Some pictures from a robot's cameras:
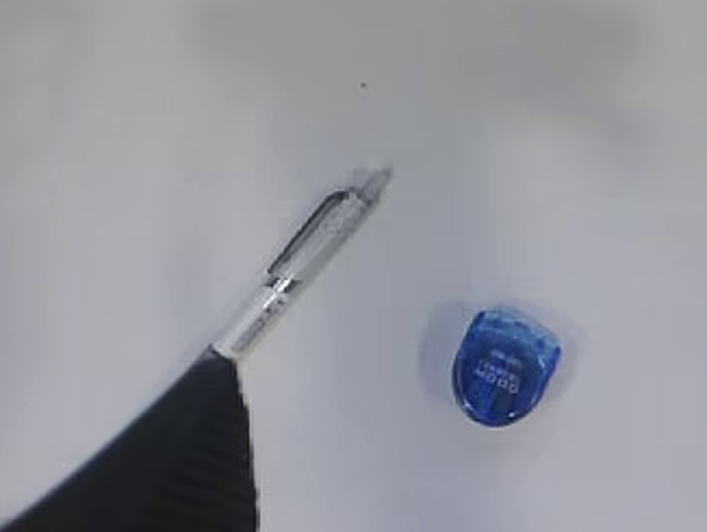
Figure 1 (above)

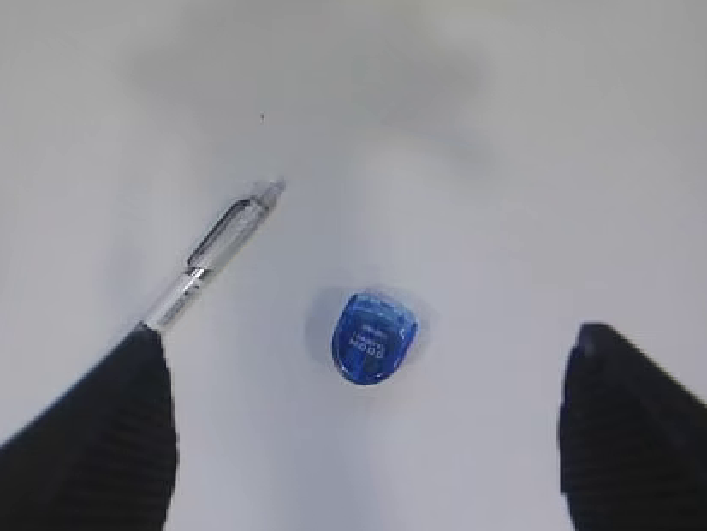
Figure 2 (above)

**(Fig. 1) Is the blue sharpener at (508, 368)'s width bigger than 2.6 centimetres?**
yes

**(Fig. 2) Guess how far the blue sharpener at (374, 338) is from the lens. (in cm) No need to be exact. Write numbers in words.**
forty centimetres

